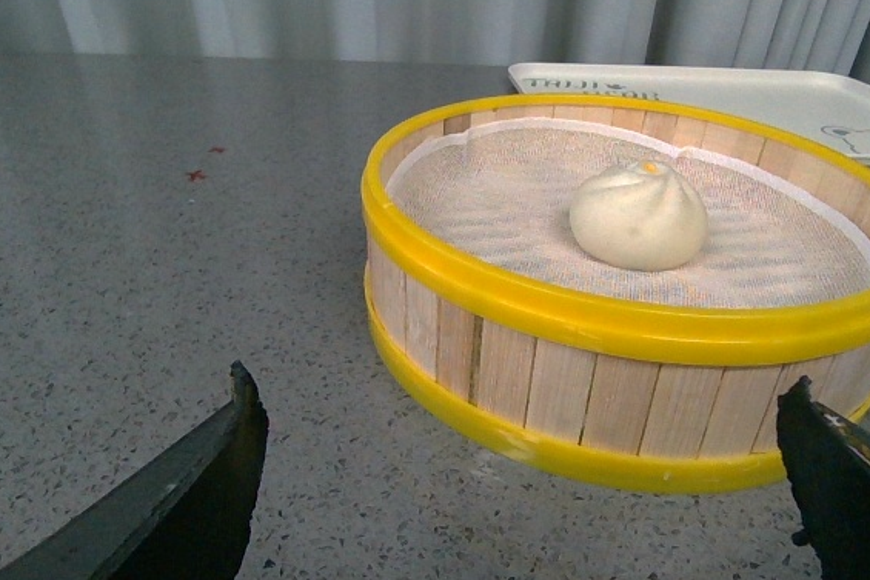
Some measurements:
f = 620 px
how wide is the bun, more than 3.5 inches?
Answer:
No.
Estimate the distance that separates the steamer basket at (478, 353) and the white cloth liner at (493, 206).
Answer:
5.0 inches.
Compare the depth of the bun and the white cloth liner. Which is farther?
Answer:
The white cloth liner.
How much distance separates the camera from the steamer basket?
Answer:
7.6 inches.
